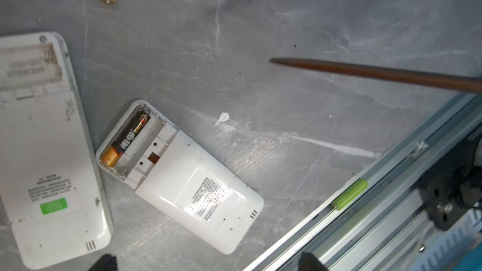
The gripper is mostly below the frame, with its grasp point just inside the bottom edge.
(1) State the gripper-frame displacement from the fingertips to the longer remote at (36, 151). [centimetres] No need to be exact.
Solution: 11 to the left, 1 up, 7 forward
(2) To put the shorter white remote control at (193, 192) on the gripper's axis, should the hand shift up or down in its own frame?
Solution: down
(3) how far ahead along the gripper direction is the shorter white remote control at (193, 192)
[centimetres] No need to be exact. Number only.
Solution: 8
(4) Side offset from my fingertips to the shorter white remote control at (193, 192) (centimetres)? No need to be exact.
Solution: 1 to the left
